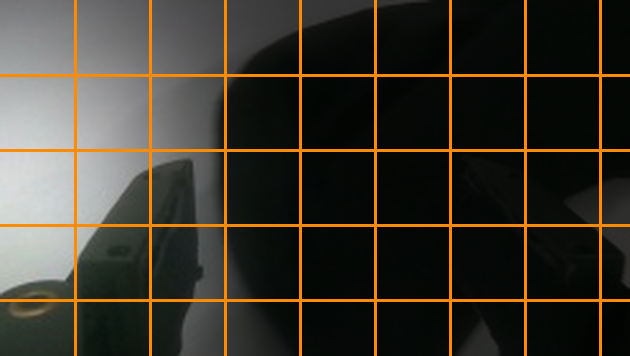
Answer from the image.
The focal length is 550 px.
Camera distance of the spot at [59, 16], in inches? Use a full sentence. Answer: From where the picture was taken, the spot at [59, 16] is about 7.6 inches away.
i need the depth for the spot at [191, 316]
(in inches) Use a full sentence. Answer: Looking through the camera, the spot at [191, 316] is about 6.0 inches away.
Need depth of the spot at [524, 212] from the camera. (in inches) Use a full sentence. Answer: The scene depth at the spot at [524, 212] is 3.3 inches.
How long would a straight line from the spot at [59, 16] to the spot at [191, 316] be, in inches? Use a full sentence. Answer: In the real scene, the spot at [59, 16] and the spot at [191, 316] are separated by 4.7 inches, point to point.
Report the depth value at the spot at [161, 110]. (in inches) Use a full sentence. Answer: The camera sees the spot at [161, 110] at a depth of 7.3 inches.
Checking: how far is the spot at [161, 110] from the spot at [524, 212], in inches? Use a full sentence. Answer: From the spot at [161, 110] to the spot at [524, 212] it is 5.2 inches.
